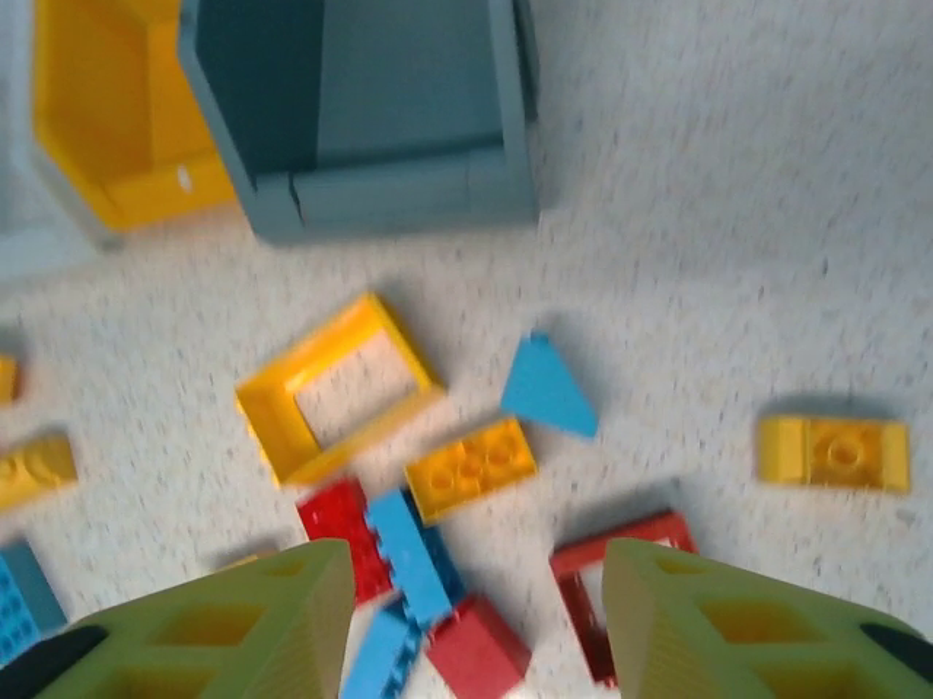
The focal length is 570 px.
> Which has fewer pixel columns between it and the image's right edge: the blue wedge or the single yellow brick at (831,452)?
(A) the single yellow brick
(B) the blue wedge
(A)
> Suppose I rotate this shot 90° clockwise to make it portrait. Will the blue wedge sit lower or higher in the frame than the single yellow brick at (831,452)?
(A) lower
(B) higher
(B)
